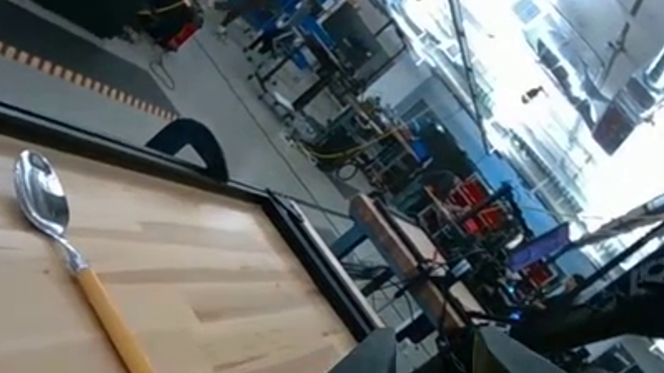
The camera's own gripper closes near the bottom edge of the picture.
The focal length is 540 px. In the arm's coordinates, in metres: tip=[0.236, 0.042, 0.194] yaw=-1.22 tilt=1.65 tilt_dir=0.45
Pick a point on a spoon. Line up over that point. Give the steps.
Spoon: pixel (39, 187)
Where the gripper would land: below the picture
Offset right in the picture ~ -0.174 m
Offset up in the picture ~ 0.275 m
Picture right, in the arm's axes = (cos(yaw), sin(yaw)) = (cos(-1.22), sin(-1.22)) = (0.344, -0.939)
Picture up, in the arm's axes = (-sin(yaw), cos(yaw)) = (0.939, 0.344)
Move = offset right * picture right + offset up * picture up = -0.174 * (0.344, -0.939) + 0.275 * (0.939, 0.344) = (0.198, 0.258) m
New position = tip + move = (0.236, 0.042) + (0.198, 0.258) = (0.434, 0.300) m
Length of the move = sqrt(0.198**2 + 0.258**2) = 0.325 m
Already lined up (within 0.02 m)? 0.325 >= 0.02, so no
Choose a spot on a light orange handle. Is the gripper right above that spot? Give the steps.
Light orange handle: pixel (123, 338)
Where the gripper would land: below the picture
Offset right in the picture ~ -0.054 m
Offset up in the picture ~ 0.239 m
Picture right, in the arm's axes = (cos(yaw), sin(yaw)) = (cos(-1.22), sin(-1.22)) = (0.344, -0.939)
Picture up, in the arm's axes = (-sin(yaw), cos(yaw)) = (0.939, 0.344)
Move = offset right * picture right + offset up * picture up = -0.054 * (0.344, -0.939) + 0.239 * (0.939, 0.344) = (0.206, 0.133) m
New position = tip + move = (0.236, 0.042) + (0.206, 0.133) = (0.442, 0.175) m
Length of the move = sqrt(0.206**2 + 0.133**2) = 0.245 m
Lined up (within 0.02 m)? 0.245 >= 0.02, so no
